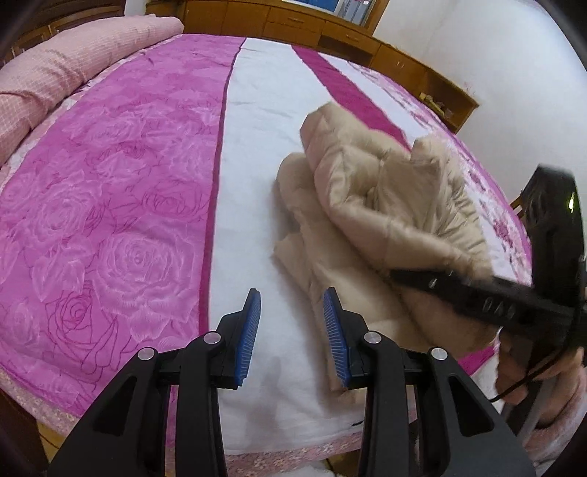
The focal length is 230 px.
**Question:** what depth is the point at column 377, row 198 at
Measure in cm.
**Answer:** 17 centimetres

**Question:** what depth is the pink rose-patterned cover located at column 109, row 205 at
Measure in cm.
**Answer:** 20 centimetres

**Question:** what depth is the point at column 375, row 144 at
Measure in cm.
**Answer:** 18 centimetres

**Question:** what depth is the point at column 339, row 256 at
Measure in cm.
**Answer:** 17 centimetres

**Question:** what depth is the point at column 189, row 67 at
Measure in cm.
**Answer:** 46 centimetres

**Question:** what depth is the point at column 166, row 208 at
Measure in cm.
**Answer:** 22 centimetres

